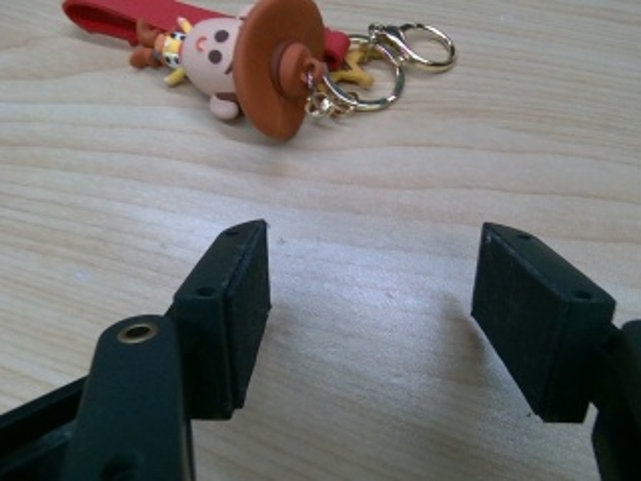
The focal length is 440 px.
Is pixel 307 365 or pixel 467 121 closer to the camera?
pixel 307 365

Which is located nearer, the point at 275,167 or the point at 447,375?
the point at 447,375

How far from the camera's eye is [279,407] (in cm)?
10.2

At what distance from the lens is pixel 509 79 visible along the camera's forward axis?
15.3 cm

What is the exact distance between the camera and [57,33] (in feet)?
0.560

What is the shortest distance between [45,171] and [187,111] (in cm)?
4.8

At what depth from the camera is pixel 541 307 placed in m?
0.073

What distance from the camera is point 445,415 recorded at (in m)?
0.100

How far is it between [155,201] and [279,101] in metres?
0.047

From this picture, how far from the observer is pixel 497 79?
6.05 inches

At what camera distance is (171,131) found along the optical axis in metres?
0.144

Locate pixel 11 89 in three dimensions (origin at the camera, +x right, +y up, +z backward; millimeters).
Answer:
(-109, 53, -156)

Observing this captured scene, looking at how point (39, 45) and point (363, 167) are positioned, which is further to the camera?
point (39, 45)

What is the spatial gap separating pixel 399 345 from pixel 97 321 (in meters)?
0.078

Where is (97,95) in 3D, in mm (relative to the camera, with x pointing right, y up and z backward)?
(-78, 51, -153)

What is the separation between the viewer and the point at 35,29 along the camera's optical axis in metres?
0.172

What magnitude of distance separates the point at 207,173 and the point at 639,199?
0.132 m

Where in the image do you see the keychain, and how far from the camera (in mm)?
(245, 51), 115 mm
